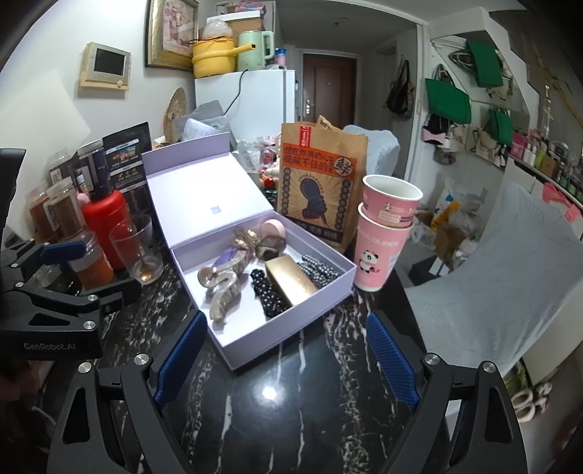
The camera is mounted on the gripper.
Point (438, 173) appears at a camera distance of 1662 mm.
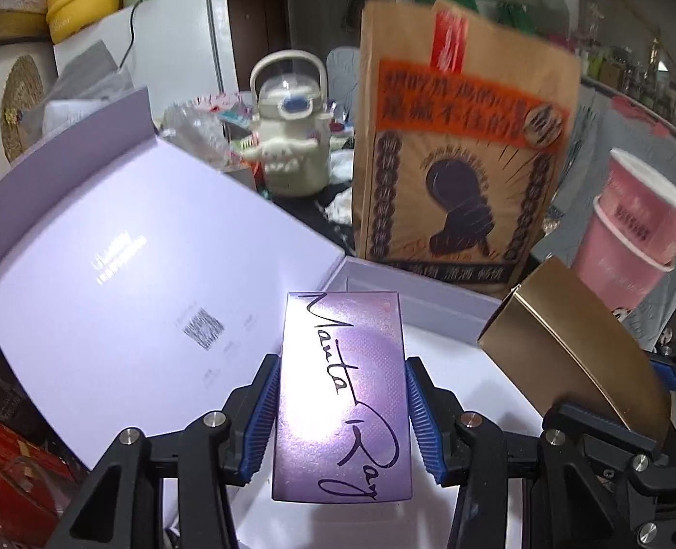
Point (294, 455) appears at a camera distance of 88 mm.
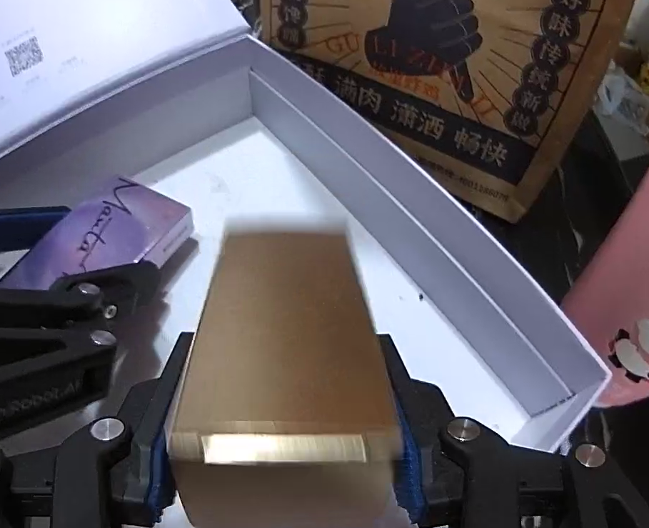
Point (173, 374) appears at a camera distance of 94 mm.
